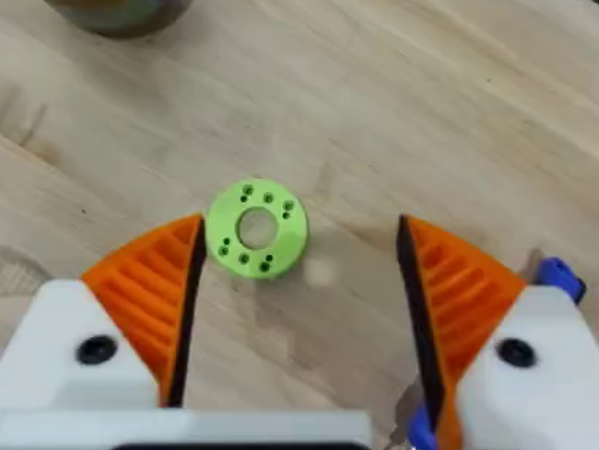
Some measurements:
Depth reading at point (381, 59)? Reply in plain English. About 504 millimeters.
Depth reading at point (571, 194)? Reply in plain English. About 503 millimeters.
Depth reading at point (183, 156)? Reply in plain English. About 493 millimeters.
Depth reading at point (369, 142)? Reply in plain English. About 500 millimeters.
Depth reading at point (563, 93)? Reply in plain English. About 508 millimeters.
